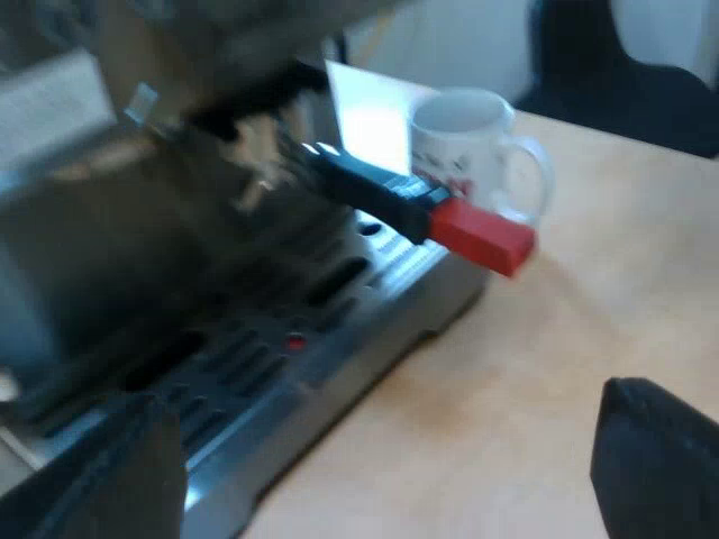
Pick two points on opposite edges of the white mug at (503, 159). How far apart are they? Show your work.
Physical size ≈ 12.5 cm
Edge pixels: (413, 111), (553, 186)
Size in the image = √((553 - 413)² + (186 - 111)²) = 159 px
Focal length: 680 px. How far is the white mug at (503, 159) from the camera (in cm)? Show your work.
Depth = focal length · physical size / size in the image = 680 · 12.5 / 159 = 53.5 cm
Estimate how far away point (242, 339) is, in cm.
40.6
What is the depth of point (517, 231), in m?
0.30
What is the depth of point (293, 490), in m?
0.39
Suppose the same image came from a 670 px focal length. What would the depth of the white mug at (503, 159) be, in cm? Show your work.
Depth = focal length · physical size / size in the image = 670 · 12.5 / 159 = 52.7 cm
